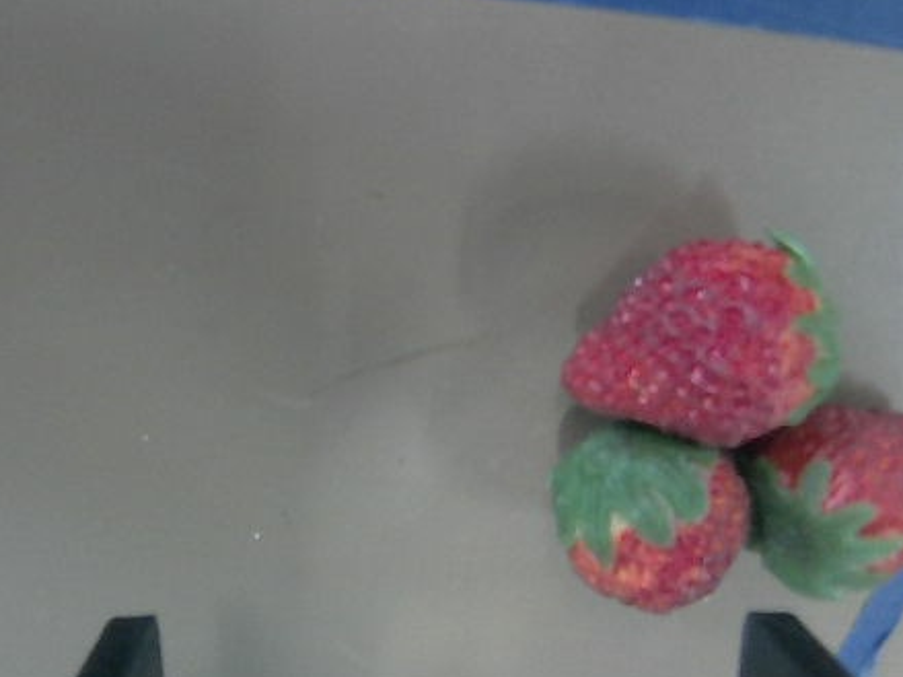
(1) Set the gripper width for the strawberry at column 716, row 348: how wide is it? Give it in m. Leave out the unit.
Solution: 0.039
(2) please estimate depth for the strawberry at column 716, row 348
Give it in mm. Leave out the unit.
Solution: 138
